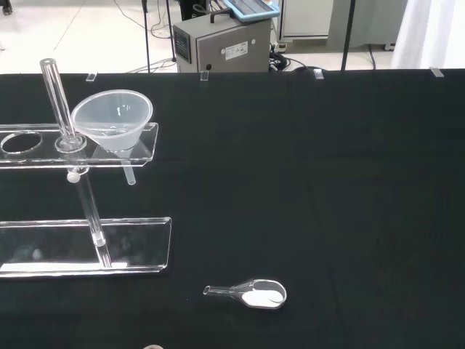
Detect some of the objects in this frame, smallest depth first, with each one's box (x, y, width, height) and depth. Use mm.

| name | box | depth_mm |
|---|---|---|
| white plastic funnel | [71, 89, 82, 96] | 520 |
| white powder | [242, 290, 41, 18] | 567 |
| glass scoop | [203, 279, 84, 30] | 569 |
| clear acrylic stand | [0, 59, 171, 218] | 639 |
| white curtain | [392, 0, 73, 69] | 1386 |
| gray metal box | [174, 15, 97, 58] | 2034 |

